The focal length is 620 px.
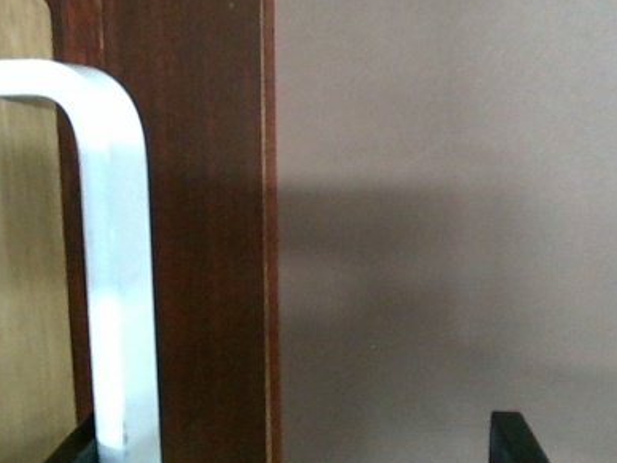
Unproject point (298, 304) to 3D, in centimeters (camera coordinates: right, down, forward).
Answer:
(-0.4, 3.4, 28.9)

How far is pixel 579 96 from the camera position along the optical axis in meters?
0.225

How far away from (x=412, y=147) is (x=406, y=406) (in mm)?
115

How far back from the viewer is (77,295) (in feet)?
0.541

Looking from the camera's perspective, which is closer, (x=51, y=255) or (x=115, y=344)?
(x=115, y=344)

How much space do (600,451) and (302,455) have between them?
0.134 metres

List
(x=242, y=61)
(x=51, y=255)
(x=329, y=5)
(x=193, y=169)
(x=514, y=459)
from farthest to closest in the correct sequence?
(x=329, y=5), (x=242, y=61), (x=193, y=169), (x=51, y=255), (x=514, y=459)

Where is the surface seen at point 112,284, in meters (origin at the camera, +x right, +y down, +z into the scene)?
(-0.039, 0.010, 0.125)

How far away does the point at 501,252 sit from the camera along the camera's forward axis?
24.7 cm

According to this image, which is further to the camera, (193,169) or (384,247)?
(384,247)

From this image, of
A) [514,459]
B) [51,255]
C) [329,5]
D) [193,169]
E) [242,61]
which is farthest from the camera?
[329,5]

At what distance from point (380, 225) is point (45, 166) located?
0.488 feet

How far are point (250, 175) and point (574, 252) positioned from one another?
0.131 meters

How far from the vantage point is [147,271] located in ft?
0.435

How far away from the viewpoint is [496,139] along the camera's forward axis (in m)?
0.240

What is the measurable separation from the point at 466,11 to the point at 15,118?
171mm

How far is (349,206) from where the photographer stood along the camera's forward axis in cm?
27.1

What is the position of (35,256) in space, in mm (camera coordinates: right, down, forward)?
(-65, 6, 151)

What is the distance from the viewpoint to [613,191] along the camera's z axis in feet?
0.740

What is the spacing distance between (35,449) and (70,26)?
0.347 feet

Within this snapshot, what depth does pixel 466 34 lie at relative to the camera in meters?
0.239

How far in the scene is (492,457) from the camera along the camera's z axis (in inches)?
5.83
